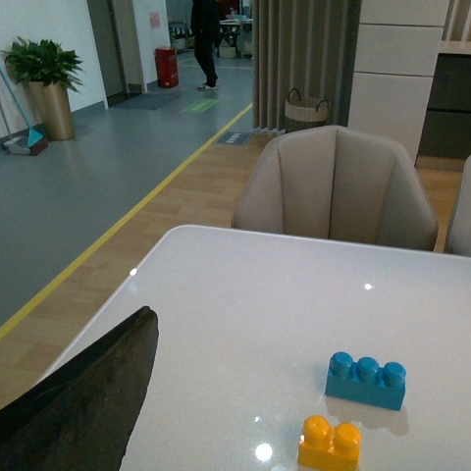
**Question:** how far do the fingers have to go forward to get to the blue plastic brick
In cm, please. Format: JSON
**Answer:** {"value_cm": 24.1}

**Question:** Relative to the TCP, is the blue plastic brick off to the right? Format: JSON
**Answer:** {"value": true}

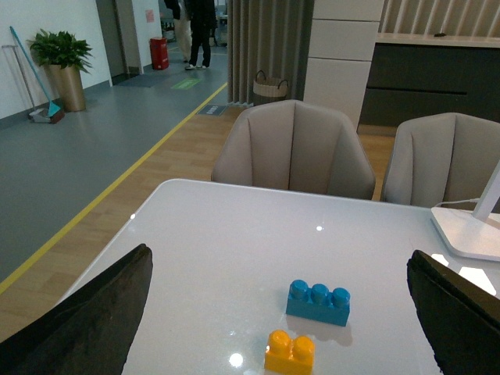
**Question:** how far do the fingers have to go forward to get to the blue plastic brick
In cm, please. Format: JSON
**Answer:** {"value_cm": 24.2}

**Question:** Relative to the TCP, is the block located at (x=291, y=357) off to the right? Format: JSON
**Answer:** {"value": true}

